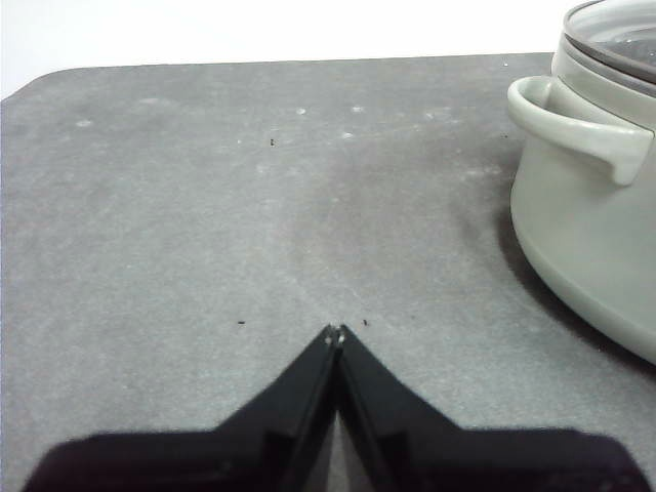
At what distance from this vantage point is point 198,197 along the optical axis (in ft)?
1.25

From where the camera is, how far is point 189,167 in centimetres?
42.1

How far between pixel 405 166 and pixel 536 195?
172 millimetres

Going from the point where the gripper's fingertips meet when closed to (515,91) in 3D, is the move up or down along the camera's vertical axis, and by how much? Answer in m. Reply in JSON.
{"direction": "up", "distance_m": 0.099}

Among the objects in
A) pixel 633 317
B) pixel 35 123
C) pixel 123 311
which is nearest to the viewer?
pixel 633 317

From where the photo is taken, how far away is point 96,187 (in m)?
0.39

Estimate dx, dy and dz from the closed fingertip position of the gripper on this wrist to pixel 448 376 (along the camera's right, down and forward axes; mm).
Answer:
(58, 40, 106)

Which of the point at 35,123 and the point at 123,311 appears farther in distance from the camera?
the point at 35,123

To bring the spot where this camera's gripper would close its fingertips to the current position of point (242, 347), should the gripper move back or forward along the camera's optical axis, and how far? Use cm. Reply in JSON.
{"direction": "forward", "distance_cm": 12.3}

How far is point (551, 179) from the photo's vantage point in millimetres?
242

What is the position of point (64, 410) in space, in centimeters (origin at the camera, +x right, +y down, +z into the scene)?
(-13.2, 7.9, 22.6)

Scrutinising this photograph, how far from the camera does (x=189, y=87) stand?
1.940 feet

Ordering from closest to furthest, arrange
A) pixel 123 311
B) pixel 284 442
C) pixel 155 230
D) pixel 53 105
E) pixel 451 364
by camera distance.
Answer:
pixel 284 442 → pixel 451 364 → pixel 123 311 → pixel 155 230 → pixel 53 105

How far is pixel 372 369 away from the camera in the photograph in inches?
3.99

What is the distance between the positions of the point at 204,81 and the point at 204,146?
201 mm

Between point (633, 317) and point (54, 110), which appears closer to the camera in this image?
point (633, 317)

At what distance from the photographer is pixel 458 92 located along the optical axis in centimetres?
56.2

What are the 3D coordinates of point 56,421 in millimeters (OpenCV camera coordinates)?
(-132, 83, 221)

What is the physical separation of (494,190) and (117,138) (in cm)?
36.6

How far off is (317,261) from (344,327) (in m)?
0.07

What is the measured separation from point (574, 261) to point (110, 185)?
356mm

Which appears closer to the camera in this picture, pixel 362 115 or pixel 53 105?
pixel 362 115

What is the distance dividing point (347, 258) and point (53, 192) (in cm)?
26.0

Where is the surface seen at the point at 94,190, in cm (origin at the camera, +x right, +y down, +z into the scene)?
(-20.1, -4.7, 39.1)

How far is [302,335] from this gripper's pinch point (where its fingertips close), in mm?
133

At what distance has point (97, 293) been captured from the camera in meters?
0.29

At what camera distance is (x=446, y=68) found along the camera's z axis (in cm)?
63.9
